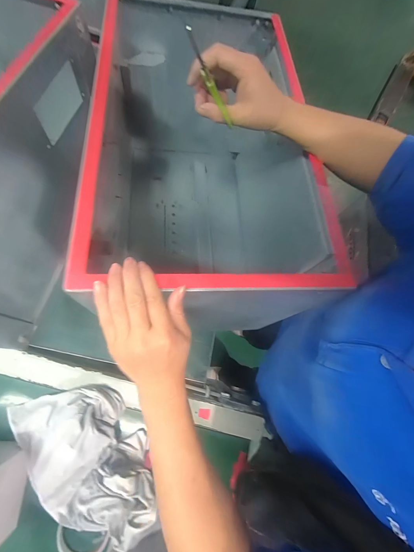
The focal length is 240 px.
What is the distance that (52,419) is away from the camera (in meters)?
0.40

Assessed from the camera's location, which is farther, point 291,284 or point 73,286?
point 291,284

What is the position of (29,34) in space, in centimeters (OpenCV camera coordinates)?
(-33.1, -44.8, 43.5)

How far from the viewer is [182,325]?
8.93 inches

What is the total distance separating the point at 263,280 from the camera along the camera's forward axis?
25.2cm

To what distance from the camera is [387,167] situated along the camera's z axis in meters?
0.31

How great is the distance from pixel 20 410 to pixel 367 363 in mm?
545

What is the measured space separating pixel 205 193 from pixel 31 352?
0.56 meters

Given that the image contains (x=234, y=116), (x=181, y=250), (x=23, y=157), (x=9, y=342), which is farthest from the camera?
(x=181, y=250)

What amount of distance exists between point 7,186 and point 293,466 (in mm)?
578

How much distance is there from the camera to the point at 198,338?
52.1cm

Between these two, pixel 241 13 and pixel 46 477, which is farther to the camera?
pixel 241 13

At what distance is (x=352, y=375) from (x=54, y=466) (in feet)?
1.48

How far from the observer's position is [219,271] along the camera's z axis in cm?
58.3

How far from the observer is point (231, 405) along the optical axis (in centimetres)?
47.7

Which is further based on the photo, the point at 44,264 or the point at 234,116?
the point at 44,264

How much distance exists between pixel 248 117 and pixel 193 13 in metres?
0.33

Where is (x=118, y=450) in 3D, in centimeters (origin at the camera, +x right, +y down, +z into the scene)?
(-16.4, 32.0, 41.9)

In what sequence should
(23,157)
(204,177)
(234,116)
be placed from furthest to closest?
(204,177) → (23,157) → (234,116)

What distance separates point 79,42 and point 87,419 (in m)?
0.63

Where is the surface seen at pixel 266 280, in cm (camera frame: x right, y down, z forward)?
(6.2, 0.5, 25.3)

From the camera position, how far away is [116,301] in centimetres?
20.6

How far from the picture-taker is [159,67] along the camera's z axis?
488 millimetres
